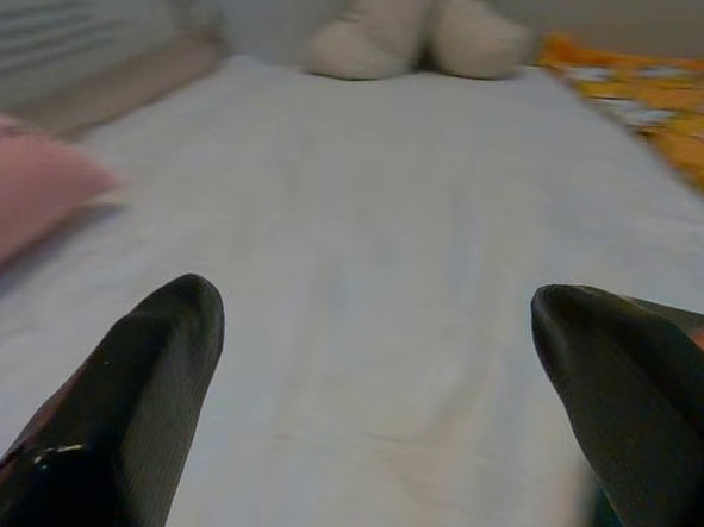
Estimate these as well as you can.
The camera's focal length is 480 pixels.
The surface at (603, 208) has a depth from the camera of 20.2in.
The surface at (182, 402) and the surface at (424, 264) differ in depth, and the closer of them is the surface at (182, 402).
The range from the camera to the surface at (438, 290) is 15.0in.
The camera's distance to the surface at (215, 331) comes out to 3.9in.
The camera is separated from the surface at (82, 390) by 2.4in.
Relative to the camera, the surface at (325, 121) sits at a depth of 31.1in.
The surface at (325, 121) and the surface at (82, 390) are 30.3in apart.
The distance of the surface at (182, 402) from the surface at (603, 208) is about 20.8in.
